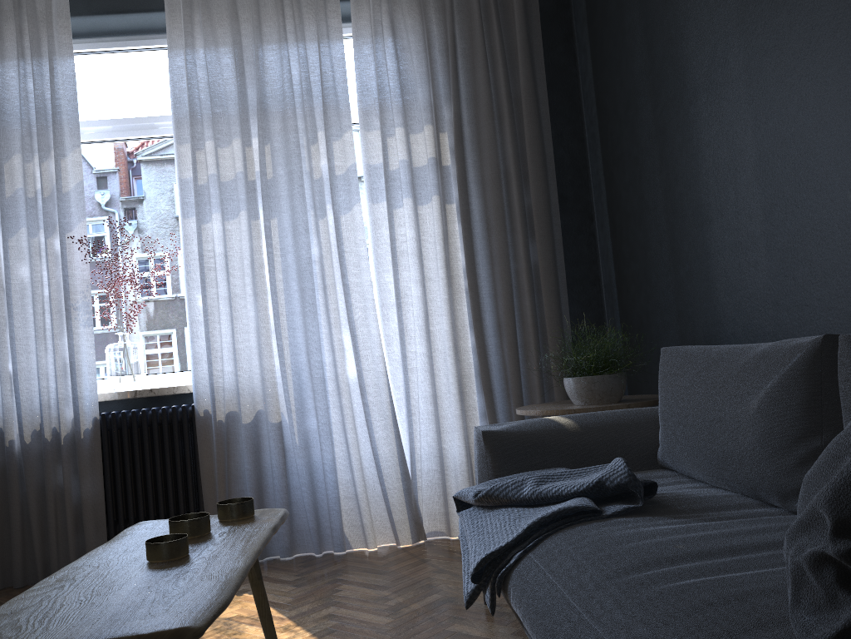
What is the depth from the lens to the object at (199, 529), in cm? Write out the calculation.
Opposite edges: (146, 558), (252, 498)
True span parallel to the image plane ≈ 21.5 cm
Span in pixels = √((252 − 146)² + (558 − 498)²) = 122 px
Focal length ≈ 740 px
Depth = focal length × true span ÷ span in pixels = 740 × 21.5 ÷ 122 = 130.4 cm
